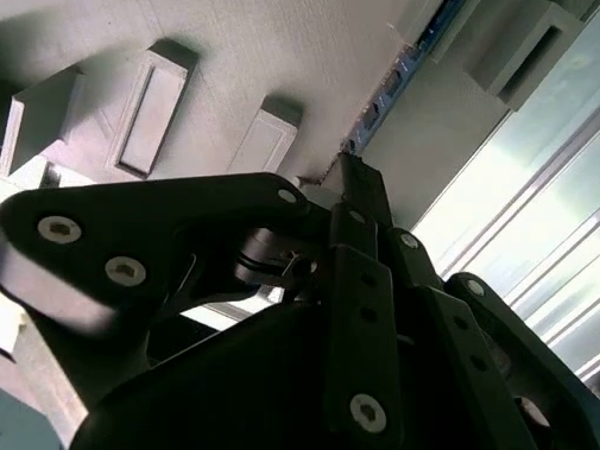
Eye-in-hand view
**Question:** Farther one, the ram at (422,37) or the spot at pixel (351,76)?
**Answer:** the spot at pixel (351,76)

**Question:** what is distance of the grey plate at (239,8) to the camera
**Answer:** around 176 millimeters

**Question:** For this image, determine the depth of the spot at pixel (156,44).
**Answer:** around 180 millimeters

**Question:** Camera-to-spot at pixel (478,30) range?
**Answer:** around 176 millimeters

